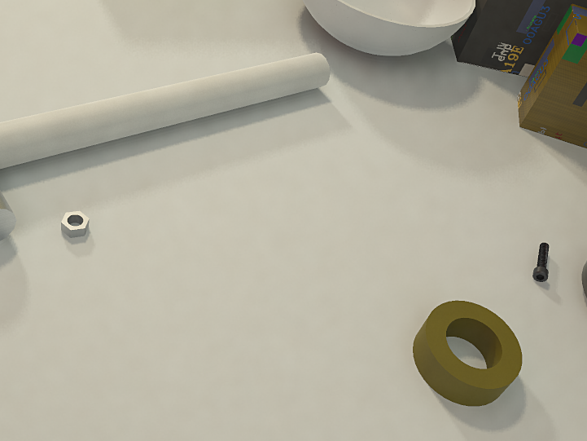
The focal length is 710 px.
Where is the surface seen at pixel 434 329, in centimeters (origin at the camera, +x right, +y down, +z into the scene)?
(7.5, 5.8, 38.0)

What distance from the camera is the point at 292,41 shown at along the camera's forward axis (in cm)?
56.9

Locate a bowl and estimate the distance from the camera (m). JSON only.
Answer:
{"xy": [390, 6], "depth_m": 0.632}

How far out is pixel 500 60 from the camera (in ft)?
1.996

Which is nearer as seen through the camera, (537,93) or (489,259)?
(489,259)

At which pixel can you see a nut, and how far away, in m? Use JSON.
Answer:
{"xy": [73, 229], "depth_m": 0.382}

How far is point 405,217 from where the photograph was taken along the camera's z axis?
46.3 centimetres

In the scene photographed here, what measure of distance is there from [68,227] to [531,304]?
0.907 ft

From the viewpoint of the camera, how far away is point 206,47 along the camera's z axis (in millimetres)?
535

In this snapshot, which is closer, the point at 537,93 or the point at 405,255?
the point at 405,255

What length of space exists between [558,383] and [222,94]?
0.888 feet

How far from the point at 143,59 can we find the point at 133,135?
0.266 feet

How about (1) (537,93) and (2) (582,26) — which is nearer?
(2) (582,26)

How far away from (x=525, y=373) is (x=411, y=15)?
0.348m

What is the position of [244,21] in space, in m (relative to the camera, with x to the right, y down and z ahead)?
(-0.039, -0.159, 0.571)

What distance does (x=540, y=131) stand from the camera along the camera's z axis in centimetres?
56.5

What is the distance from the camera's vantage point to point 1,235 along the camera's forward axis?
37.1cm

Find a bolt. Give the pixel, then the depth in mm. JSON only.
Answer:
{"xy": [541, 264], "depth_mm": 453}

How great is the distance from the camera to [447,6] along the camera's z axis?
1.992 feet

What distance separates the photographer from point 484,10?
0.574m
